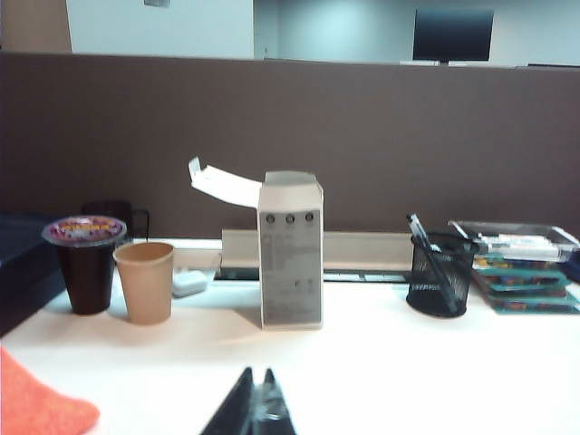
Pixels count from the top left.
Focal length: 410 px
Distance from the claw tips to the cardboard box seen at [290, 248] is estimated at 40.0 cm.
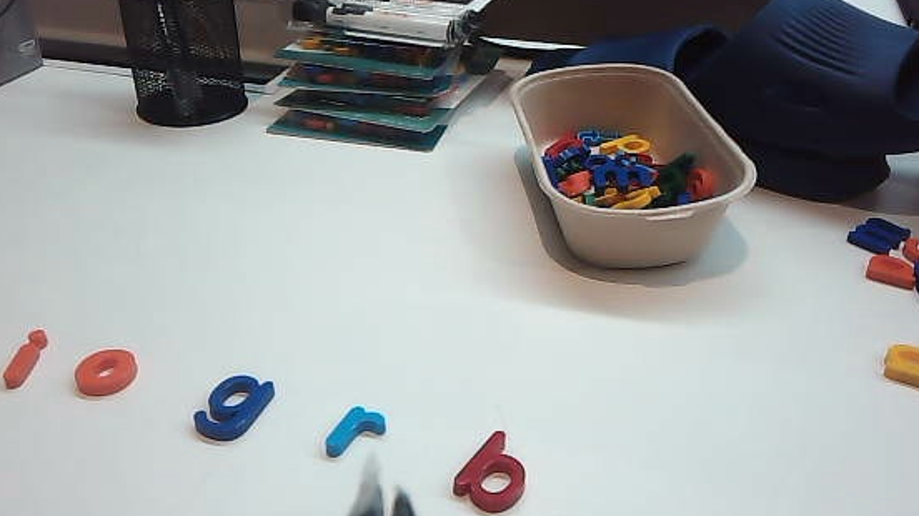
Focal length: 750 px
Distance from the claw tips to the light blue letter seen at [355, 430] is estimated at 21.9 cm.
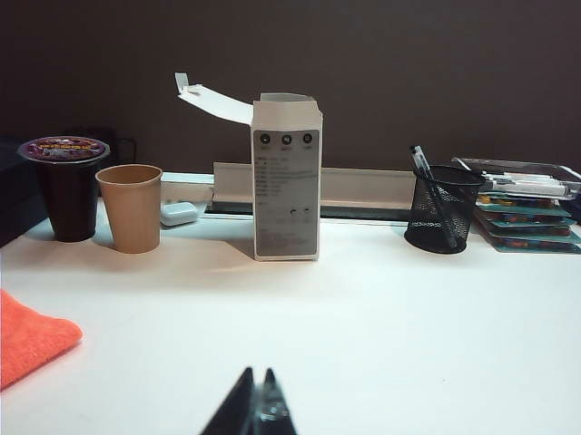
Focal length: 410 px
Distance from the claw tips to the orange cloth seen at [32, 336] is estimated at 32.7 cm.
